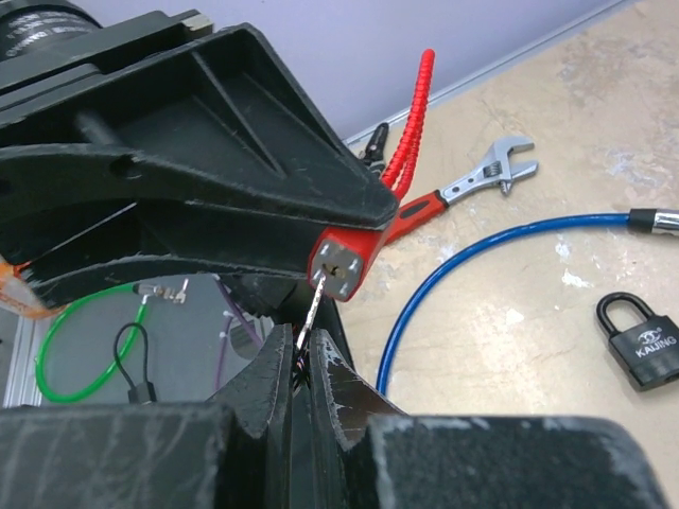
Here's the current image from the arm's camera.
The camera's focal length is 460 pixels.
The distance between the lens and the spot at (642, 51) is 59.0 centimeters.
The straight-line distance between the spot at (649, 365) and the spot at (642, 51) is 40.7 centimeters.
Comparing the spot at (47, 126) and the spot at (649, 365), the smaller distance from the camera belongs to the spot at (47, 126).
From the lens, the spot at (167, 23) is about 14.7 centimeters away.
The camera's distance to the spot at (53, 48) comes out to 13.1 centimeters.
